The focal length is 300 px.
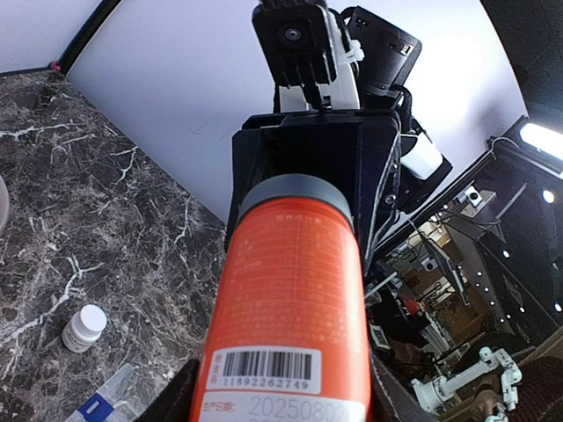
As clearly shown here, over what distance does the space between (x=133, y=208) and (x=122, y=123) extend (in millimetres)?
326

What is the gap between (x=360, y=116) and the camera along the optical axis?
0.547 ft

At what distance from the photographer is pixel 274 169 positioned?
0.587 ft

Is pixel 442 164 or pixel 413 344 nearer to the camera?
pixel 442 164

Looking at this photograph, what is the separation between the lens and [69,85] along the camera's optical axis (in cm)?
54.5

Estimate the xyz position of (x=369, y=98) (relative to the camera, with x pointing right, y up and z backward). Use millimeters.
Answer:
(77, 91, -223)

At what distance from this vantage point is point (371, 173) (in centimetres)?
13.7

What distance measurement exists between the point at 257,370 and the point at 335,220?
6.0cm

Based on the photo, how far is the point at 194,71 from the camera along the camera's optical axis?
646 mm

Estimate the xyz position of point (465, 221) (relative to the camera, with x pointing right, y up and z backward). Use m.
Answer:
(0.575, -0.026, -0.781)

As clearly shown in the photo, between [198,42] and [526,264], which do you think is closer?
[198,42]

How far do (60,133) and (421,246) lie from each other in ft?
3.389

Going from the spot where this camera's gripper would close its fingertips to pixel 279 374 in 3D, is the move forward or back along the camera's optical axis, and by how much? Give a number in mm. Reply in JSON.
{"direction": "back", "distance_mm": 32}

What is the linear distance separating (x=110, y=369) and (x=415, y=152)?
0.471 m

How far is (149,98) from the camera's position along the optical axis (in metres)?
0.665

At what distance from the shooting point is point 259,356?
6.4 cm

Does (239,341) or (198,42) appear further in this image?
(198,42)

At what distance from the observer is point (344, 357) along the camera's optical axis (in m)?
0.067

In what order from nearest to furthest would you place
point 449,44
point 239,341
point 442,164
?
point 239,341 < point 442,164 < point 449,44

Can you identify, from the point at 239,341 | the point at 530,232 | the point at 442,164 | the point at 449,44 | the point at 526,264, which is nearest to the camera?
the point at 239,341

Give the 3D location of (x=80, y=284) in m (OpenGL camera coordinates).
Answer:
(-0.237, -0.088, -0.310)

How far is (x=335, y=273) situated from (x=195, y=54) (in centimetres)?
69.8

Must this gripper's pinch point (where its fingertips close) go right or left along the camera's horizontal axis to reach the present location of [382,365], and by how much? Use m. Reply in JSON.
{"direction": "right", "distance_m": 0.031}

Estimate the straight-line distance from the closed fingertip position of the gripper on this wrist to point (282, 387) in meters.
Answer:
0.038

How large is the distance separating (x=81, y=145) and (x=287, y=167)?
47.8 centimetres

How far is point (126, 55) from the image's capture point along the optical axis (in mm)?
610

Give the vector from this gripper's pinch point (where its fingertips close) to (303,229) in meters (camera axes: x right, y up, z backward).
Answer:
(0.007, 0.049, -0.004)
